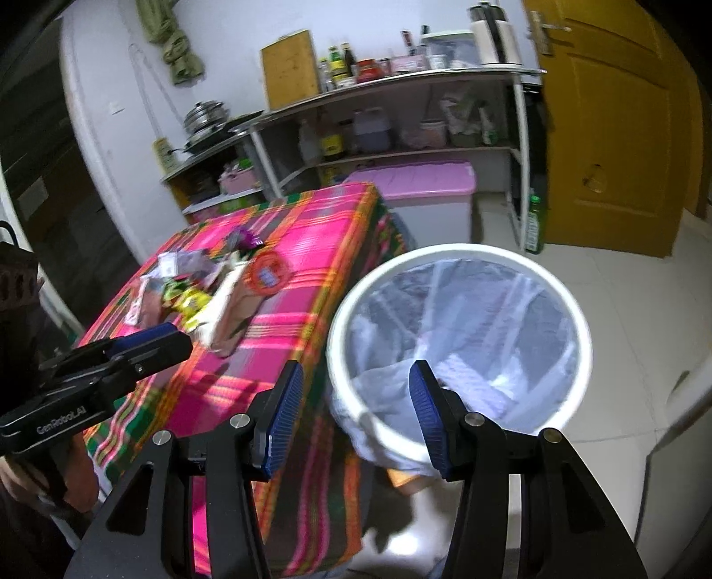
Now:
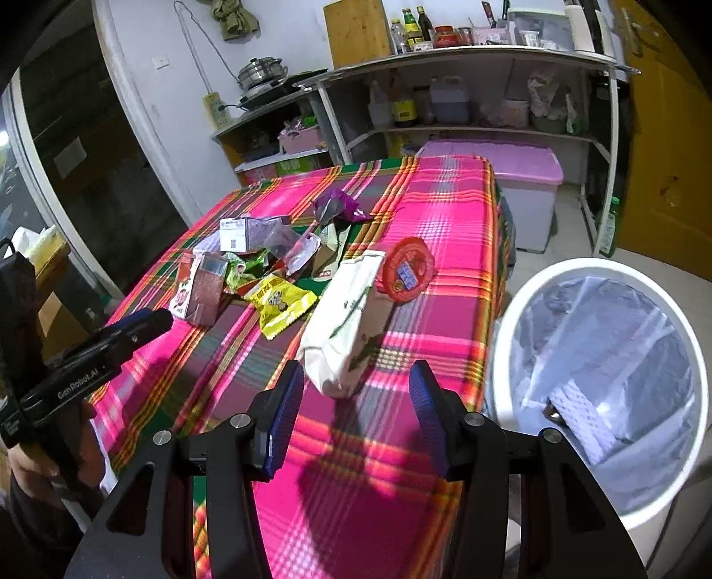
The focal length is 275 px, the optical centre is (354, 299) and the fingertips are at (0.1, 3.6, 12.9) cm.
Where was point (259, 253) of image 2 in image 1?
[187, 277]
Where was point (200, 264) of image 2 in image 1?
[146, 286]
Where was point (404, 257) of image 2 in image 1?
[264, 263]
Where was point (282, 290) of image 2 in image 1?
[196, 297]
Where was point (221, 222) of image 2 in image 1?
[160, 255]
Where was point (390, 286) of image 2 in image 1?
[256, 284]
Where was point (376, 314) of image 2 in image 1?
[248, 304]
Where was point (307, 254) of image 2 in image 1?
[216, 273]
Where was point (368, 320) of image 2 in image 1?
[241, 307]
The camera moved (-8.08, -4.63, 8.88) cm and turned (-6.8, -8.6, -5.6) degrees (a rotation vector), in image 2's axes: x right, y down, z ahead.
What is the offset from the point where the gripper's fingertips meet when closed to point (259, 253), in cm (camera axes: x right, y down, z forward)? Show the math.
Match in image 1: (187, 277)
Lens distortion: too large to triangulate
Depth by eye: about 27.0 cm
Right of the camera: about -9.9 cm
Down from the camera: about -4.8 cm
Offset = (right, down, depth) - fingertips = (-9.9, -4.8, 27.0) - (0.1, 3.6, 12.9) = (-10.0, -8.4, 14.1) cm
Between the fingers? no
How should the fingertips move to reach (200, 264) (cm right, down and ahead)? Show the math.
Match in image 1: (146, 286)
Lens distortion: too large to triangulate
Depth by eye: about 23.4 cm
Right of the camera: about -14.9 cm
Down from the camera: about -3.4 cm
Offset = (right, down, depth) - fingertips = (-14.9, -3.4, 23.4) - (0.1, 3.6, 12.9) = (-15.0, -7.0, 10.5) cm
Between the fingers? no
